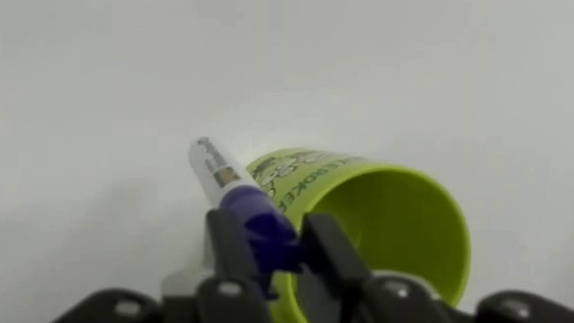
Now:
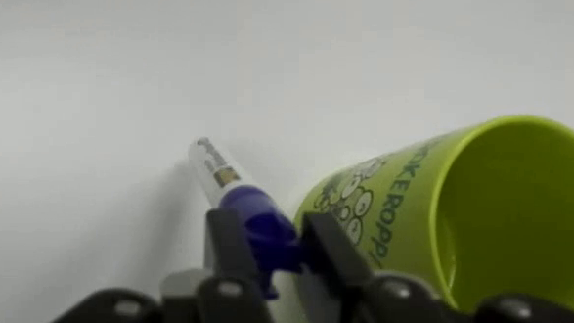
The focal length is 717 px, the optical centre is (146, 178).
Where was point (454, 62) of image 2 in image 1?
[415, 67]
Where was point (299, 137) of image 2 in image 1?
[253, 114]
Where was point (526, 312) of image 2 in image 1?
on the gripper
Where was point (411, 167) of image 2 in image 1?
[304, 182]
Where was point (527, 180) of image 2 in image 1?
[412, 202]
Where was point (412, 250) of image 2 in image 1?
hidden
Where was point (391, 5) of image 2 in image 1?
[370, 7]
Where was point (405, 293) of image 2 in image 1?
on the gripper
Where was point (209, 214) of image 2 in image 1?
on the gripper
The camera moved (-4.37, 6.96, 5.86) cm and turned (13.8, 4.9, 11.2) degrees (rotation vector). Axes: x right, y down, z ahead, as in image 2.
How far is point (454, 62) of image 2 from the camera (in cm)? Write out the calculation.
In image 1: (415, 67)
Lens distortion: small
Without the rotation = (415, 67) rotated by (-13.8, -4.9, -11.2) degrees = (335, 198)
Parallax in y = 198 − 62 = 136 px
Pixels from centre = 198 − 178 = 20 px
Depth = (focal length × move down − pixels from centre × move ahead) / parallax = (717 × 6.96 − 20 × 5.86) / 136 = (4990.32 − 117.2) / 136 = 4873.12 / 136 = 35.8 cm
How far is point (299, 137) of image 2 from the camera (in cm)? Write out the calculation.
In image 1: (253, 114)
Lens distortion: small
Without the rotation = (253, 114) rotated by (-13.8, -4.9, -11.2) degrees = (194, 273)
Parallax in y = 273 − 137 = 136 px
Pixels from centre = 273 − 178 = 95 px
Depth = (focal length × move down − pixels from centre × move ahead) / parallax = (717 × 6.96 − 95 × 5.86) / 136 = (4990.32 − 556.7) / 136 = 4433.62 / 136 = 32.6 cm
